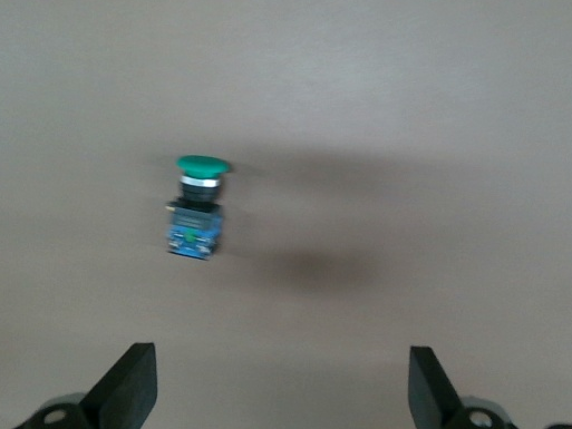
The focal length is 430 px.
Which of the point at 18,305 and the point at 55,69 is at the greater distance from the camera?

The point at 18,305.

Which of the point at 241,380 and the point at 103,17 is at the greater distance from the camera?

The point at 241,380.

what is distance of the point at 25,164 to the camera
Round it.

Around 38 centimetres.

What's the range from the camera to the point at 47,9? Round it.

Around 35 centimetres.

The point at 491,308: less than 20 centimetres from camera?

No.

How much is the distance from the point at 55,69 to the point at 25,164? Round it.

Around 9 centimetres.

